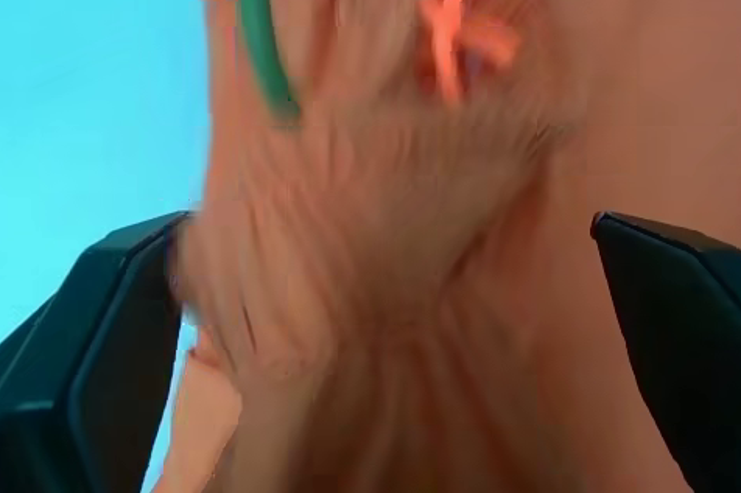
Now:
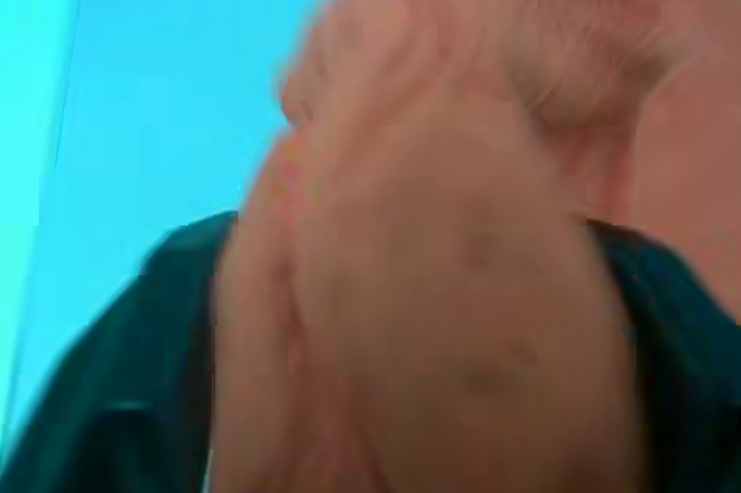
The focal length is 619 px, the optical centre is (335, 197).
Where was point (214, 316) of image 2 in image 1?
moved
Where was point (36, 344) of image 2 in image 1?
out of view
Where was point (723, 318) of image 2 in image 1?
on the gripper
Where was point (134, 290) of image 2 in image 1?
on the gripper
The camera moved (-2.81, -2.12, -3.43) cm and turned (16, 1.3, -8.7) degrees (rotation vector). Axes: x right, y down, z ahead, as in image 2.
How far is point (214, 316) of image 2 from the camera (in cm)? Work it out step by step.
Same point in image 1: it moved, so can't triangulate
Depth ≈ 7.3 cm
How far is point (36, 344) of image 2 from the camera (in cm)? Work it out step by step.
Same point in image 1: out of view, so can't triangulate
Depth ≈ 34.2 cm
